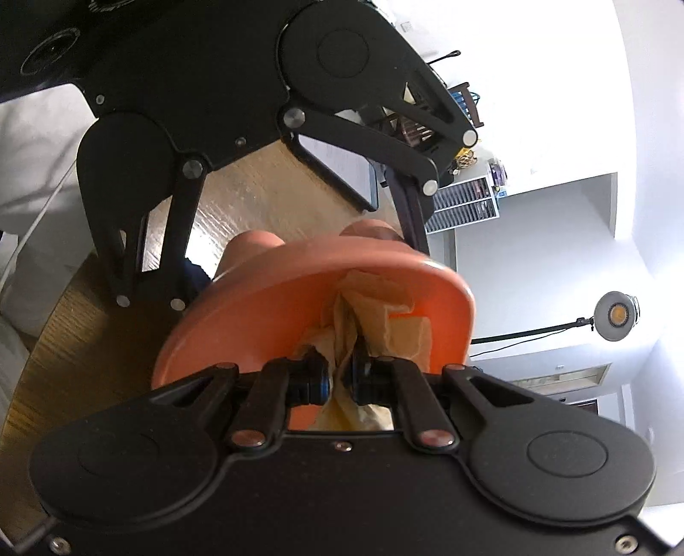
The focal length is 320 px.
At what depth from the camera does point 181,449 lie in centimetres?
5.4

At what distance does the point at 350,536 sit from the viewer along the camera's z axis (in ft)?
0.126

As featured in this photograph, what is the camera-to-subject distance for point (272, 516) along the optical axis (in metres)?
0.041

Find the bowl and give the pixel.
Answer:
[256, 316]

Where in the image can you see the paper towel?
(384, 329)
